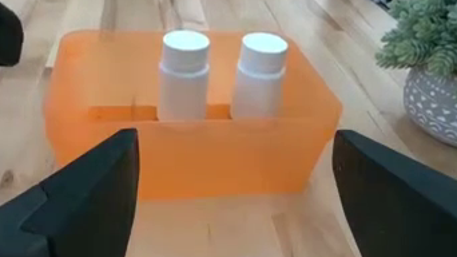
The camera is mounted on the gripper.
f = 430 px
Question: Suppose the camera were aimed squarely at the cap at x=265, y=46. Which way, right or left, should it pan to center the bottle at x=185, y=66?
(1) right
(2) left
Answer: 2

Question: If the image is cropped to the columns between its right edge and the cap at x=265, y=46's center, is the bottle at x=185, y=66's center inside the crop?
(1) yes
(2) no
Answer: 2

